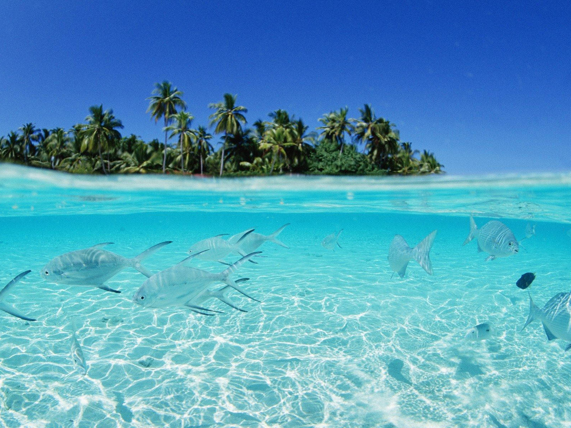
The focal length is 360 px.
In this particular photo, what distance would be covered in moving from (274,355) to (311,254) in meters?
11.2

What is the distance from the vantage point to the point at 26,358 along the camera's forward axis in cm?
660

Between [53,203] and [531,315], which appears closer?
[531,315]

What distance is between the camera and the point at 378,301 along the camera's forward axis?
33.7ft

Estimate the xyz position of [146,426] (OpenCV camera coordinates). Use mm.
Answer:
(-1987, 3037, 5050)

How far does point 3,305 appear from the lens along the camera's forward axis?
3.76 meters

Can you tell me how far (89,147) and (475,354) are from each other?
170 ft

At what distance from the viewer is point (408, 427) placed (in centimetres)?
526

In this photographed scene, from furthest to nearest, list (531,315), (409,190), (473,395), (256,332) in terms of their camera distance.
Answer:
(409,190) → (256,332) → (473,395) → (531,315)

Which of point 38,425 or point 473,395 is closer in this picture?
point 38,425

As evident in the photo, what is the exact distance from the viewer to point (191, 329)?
316 inches

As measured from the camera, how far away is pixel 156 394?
5.72m

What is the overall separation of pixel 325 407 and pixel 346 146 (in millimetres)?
49496

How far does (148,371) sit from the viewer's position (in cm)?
632

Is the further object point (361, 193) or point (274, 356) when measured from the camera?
point (361, 193)

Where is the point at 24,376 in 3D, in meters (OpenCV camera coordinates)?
(-4.55, 2.82, 6.03)

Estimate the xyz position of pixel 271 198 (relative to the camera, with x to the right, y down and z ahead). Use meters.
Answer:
(-0.95, -1.03, 24.19)

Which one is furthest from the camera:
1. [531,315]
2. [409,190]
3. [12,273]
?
[409,190]

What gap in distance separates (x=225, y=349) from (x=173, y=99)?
50.5 metres

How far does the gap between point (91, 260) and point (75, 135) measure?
2271 inches

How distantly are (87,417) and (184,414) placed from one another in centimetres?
140

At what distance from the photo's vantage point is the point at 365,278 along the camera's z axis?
13.0 m

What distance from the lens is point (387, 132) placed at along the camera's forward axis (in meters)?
57.4
